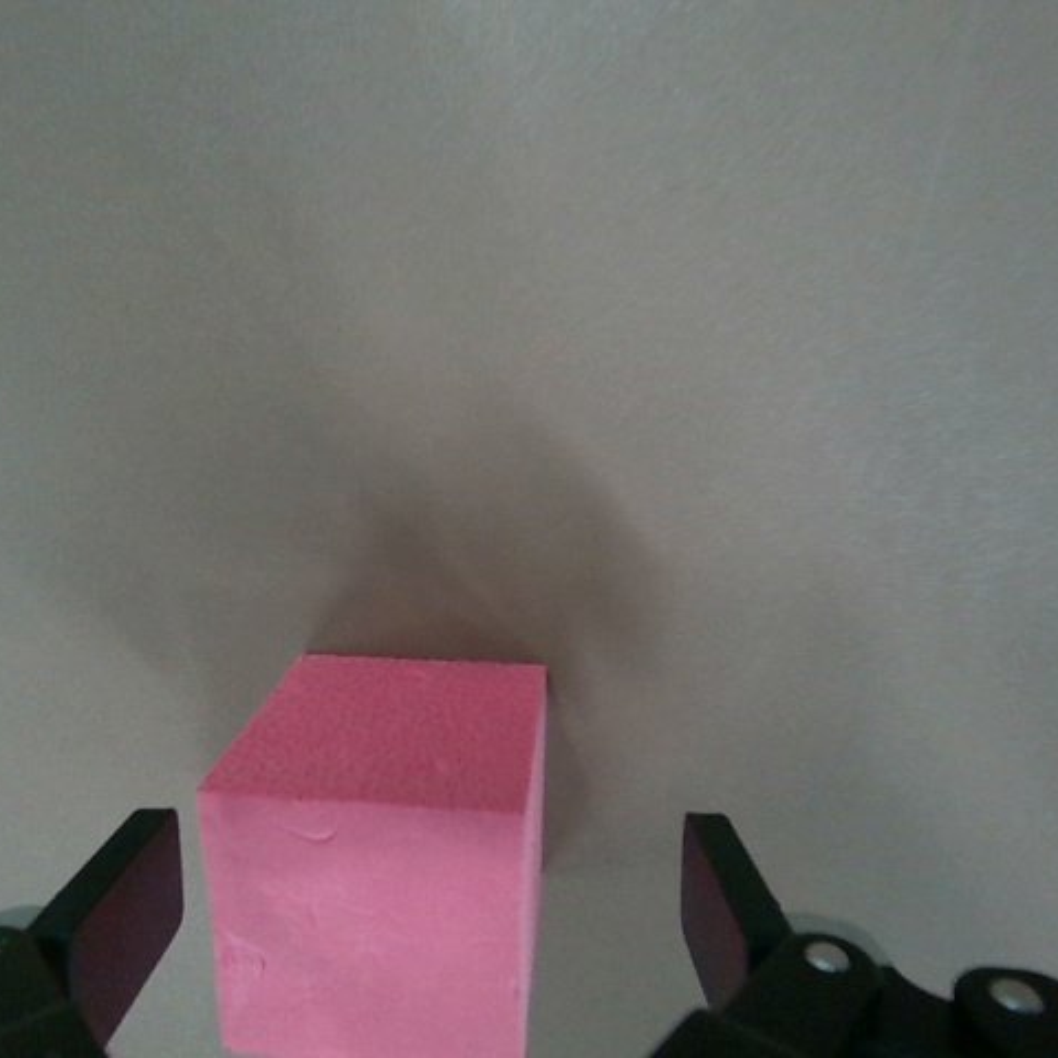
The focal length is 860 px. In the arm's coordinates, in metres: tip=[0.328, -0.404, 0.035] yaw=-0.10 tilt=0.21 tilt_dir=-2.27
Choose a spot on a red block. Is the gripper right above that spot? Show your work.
Red block: at (382, 849)
Going straight down, the gripper lands at: (431, 861)
Offset right in the picture ≈ -0.004 m
Offset up in the picture ≈ 0.015 m
Picture right, in the arm's axes = (cos(yaw), sin(yaw)) = (cos(-0.10), sin(-0.10)) = (0.995, -0.100)
Picture up, in the arm's axes = (-sin(yaw), cos(yaw)) = (0.100, 0.995)
Move = offset right × picture right + offset up × picture up = -0.004 × (0.995, -0.100) + 0.015 × (0.100, 0.995) = (-0.002, 0.015) m
Goal = tip + move = (0.328, -0.404) + (-0.002, 0.015) = (0.326, -0.389) m
Distance to move = √((-0.002)² + 0.015²) = 0.015 m
Lined up (within 0.02 m)? 0.015 < 0.02, so yes
